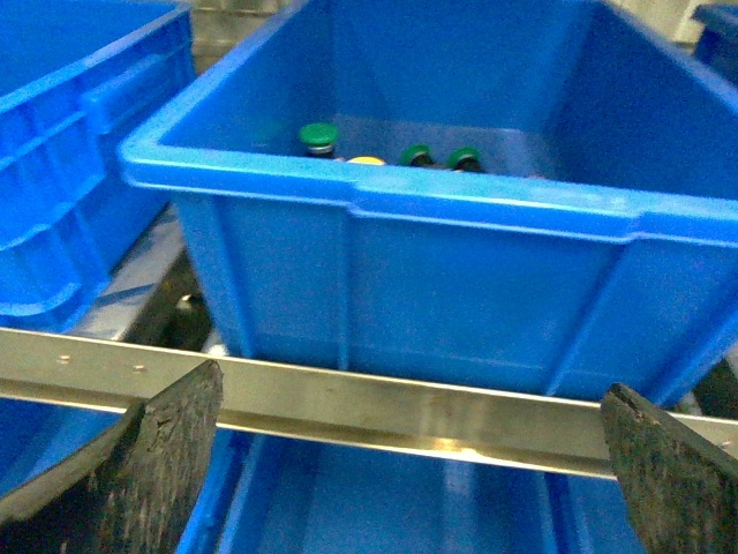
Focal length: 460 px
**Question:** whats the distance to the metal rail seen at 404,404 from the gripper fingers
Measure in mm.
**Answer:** ~185 millimeters.

